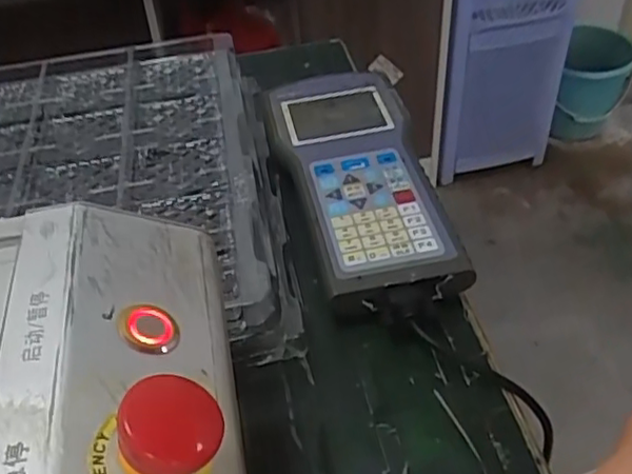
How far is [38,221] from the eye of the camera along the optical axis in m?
0.253

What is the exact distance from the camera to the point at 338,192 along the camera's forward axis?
1.449ft

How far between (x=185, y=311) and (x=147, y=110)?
30.5cm

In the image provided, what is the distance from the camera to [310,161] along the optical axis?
0.466 metres

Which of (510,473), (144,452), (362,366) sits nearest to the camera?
(144,452)

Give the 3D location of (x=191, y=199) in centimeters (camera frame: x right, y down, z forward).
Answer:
(-7.9, -2.4, 41.5)

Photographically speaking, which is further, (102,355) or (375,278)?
(375,278)

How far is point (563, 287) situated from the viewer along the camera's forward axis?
4.508 feet

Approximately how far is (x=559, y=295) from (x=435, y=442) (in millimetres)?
1107

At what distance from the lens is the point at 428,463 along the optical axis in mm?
329

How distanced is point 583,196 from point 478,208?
0.860 feet

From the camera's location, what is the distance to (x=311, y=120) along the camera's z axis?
498mm

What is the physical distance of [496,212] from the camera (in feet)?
5.078

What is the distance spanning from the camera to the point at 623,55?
1659 millimetres

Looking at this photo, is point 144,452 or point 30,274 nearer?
point 144,452

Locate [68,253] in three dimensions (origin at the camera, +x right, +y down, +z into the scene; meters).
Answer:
(-0.090, 0.006, 0.237)

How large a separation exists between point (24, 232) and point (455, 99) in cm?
132.5

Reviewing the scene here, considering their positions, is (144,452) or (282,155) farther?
(282,155)

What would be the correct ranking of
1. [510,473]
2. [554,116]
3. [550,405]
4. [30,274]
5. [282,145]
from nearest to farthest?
[30,274] < [510,473] < [282,145] < [550,405] < [554,116]

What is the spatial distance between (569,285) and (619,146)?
22.52 inches

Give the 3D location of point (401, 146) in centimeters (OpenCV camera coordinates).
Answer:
(6.2, -6.5, 47.7)

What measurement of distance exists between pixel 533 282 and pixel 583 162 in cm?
48.5

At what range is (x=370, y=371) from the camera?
0.371m
